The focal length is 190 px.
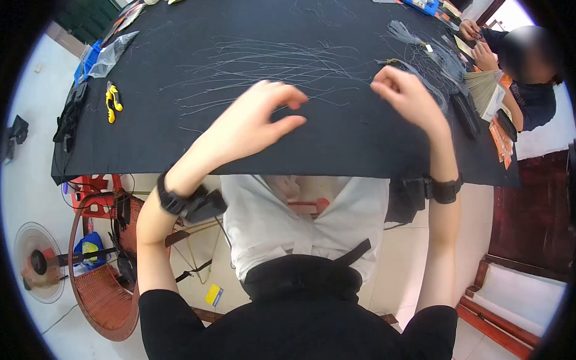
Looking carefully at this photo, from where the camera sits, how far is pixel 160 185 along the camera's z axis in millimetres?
188

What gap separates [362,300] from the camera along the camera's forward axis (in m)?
0.90

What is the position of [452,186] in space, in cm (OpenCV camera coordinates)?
(23.6, 0.7, 19.7)

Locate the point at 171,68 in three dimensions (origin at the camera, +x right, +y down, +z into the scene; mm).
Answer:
(-269, -258, 322)

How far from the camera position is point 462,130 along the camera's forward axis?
0.27 m

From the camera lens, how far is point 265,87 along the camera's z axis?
19.6 centimetres

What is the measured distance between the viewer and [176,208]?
0.20m

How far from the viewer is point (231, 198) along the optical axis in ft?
1.60

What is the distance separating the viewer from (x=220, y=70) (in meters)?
0.31

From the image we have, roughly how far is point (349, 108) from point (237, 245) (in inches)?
15.75

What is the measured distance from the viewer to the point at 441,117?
18.4cm

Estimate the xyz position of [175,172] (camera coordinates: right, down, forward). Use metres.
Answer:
(-0.125, -0.009, 0.185)

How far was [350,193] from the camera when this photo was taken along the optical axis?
500 millimetres
